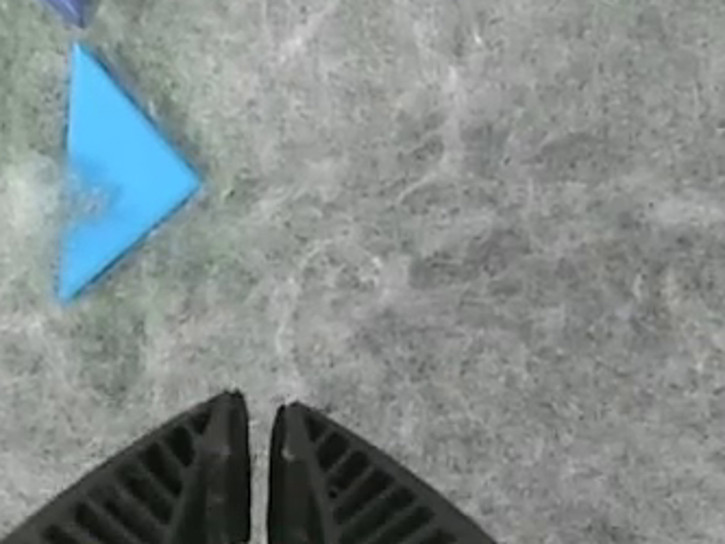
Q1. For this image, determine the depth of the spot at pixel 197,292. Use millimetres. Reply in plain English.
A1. I'd estimate 189 mm.

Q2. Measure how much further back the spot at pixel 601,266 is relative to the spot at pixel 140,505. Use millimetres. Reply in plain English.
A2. 89 mm more distance.

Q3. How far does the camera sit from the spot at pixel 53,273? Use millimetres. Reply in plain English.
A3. Depth: 185 mm.

